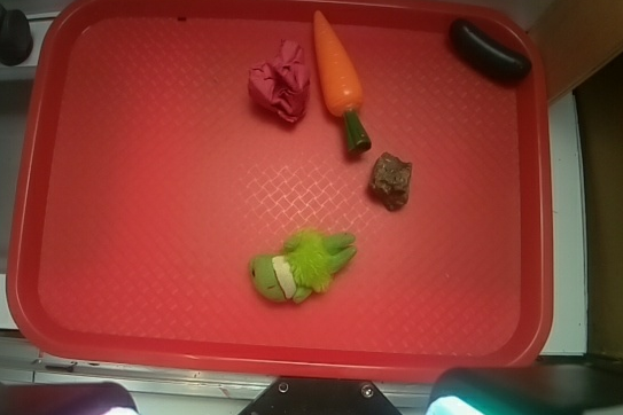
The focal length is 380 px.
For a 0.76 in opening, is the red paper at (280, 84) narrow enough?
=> no
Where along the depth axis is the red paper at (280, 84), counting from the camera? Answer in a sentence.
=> In camera coordinates, the red paper at (280, 84) has a depth of 10.8 in.
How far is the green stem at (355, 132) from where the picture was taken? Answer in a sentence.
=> Judging by eye, the green stem at (355, 132) is 11.0 in from the camera.
